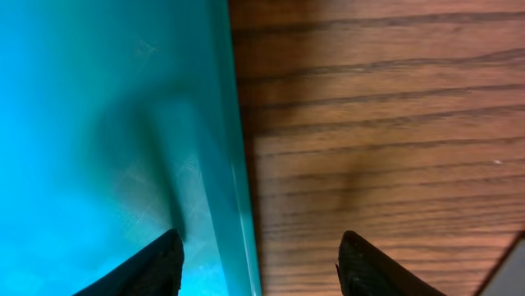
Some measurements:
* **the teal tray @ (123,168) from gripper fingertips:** 0.053 meters
